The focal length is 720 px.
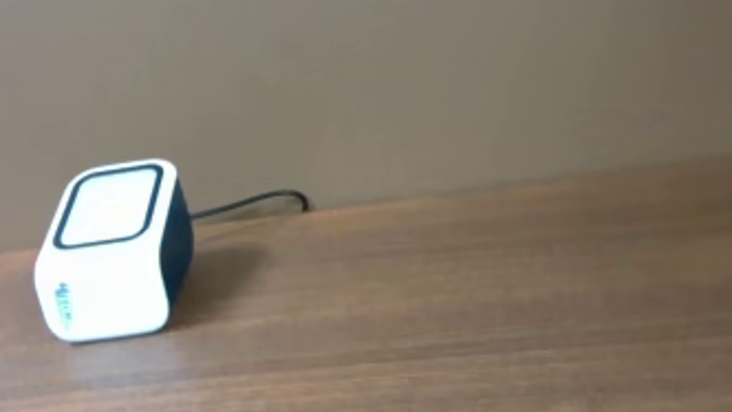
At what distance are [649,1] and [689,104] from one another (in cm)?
9.7

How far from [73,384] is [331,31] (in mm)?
323

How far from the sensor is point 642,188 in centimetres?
57.4

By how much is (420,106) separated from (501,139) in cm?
7.6

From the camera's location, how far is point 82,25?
59.4 centimetres

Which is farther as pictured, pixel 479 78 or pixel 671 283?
pixel 479 78

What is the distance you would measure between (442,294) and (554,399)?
0.132 metres

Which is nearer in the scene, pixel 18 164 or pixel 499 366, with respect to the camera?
pixel 499 366

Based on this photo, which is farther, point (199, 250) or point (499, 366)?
point (199, 250)

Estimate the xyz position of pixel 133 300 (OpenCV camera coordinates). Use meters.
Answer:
(-0.158, 0.065, 0.496)

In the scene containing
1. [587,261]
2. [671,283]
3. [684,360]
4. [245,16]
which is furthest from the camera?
[245,16]

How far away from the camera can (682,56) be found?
0.572 metres

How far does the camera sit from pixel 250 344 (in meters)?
0.471

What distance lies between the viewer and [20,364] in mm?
501

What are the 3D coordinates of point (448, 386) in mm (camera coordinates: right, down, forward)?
(47, 101, 396)

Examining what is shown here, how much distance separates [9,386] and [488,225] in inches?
14.00

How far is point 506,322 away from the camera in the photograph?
0.441 metres

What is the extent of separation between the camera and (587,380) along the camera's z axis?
0.378 m

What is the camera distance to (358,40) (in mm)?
584

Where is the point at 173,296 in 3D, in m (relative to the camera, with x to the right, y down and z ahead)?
(-0.135, 0.064, 0.513)

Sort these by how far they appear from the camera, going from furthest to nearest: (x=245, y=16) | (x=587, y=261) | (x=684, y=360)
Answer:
(x=245, y=16) > (x=587, y=261) > (x=684, y=360)

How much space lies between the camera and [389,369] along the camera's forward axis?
421mm

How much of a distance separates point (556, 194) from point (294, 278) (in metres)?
0.227
